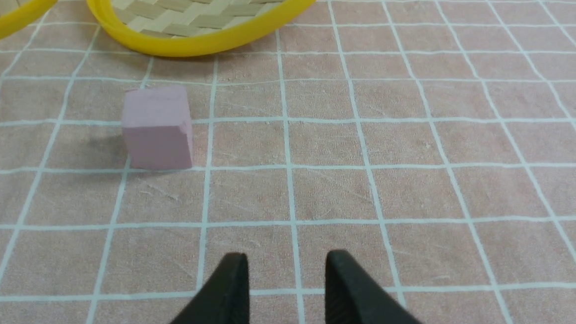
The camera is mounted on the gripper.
depth of the pink cube at (156, 116)	24.4 cm.
the pink cube at (156, 116)_width	3.6 cm.
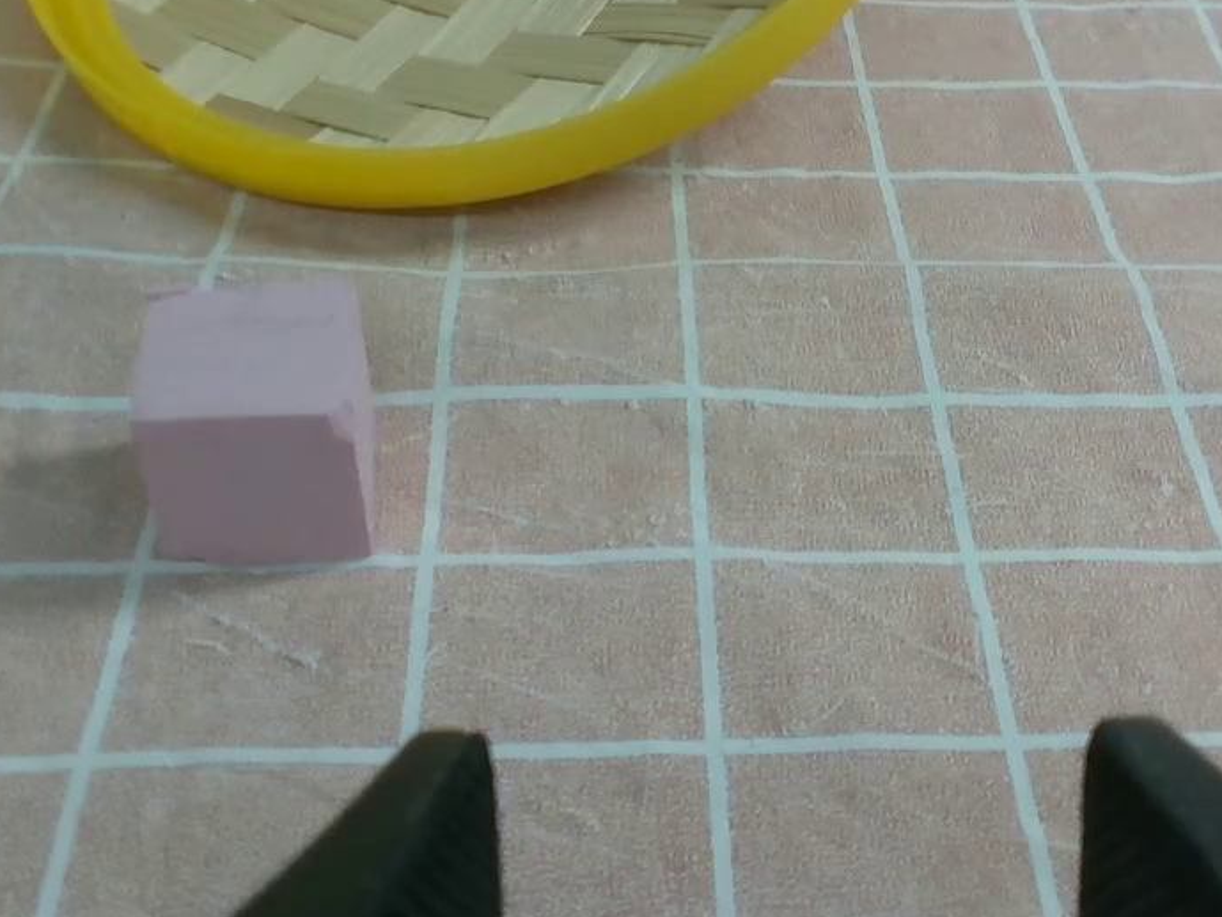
depth of the pink cube at (250, 414)	25.3 cm.
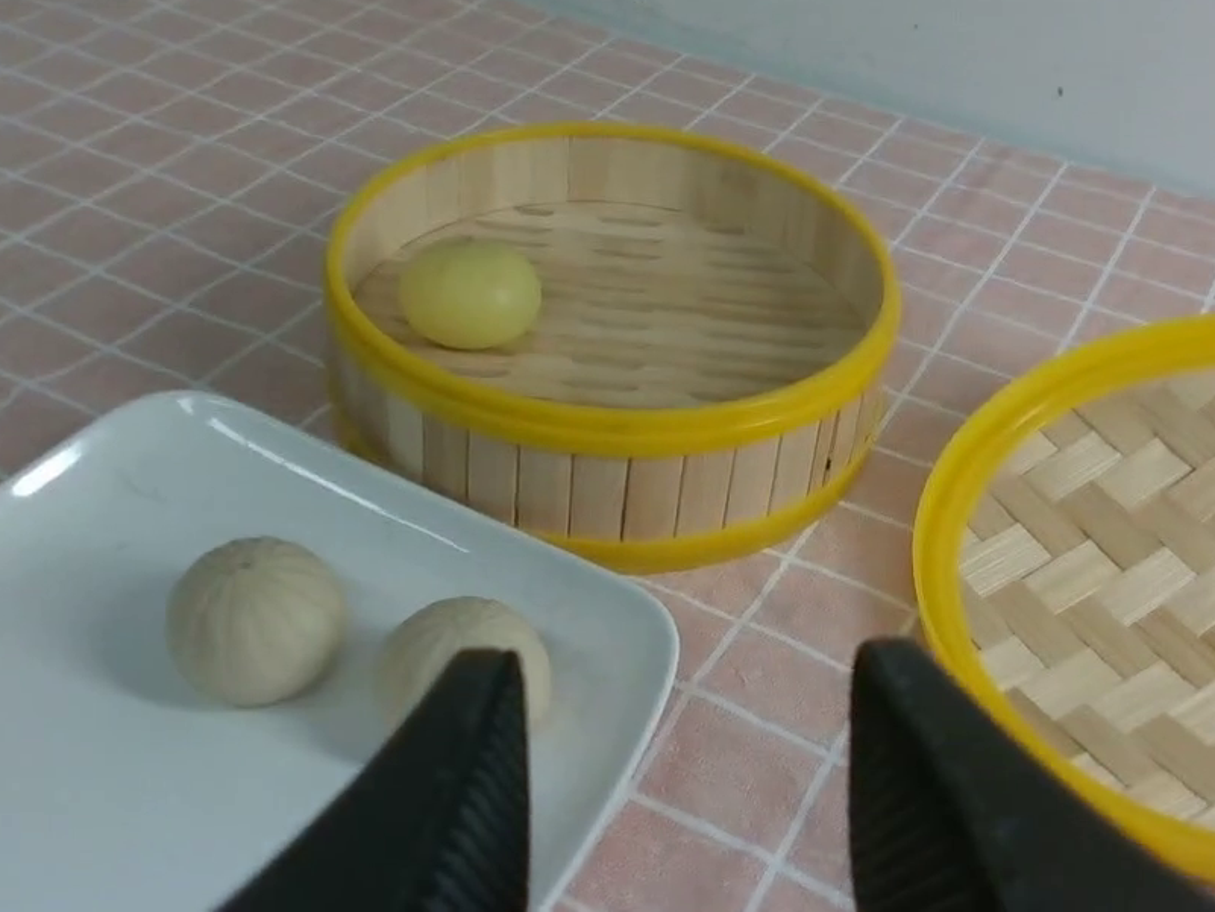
depth of the yellow bun at (470, 287)	52.1 cm.
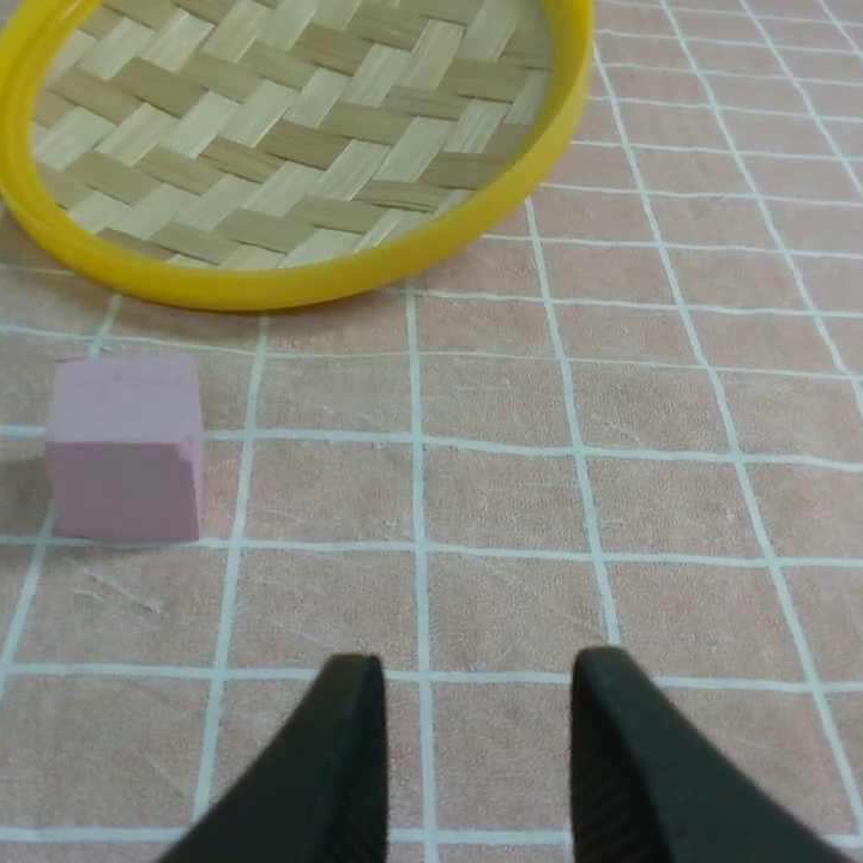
depth of the pink cube at (125, 411)	26.4 cm.
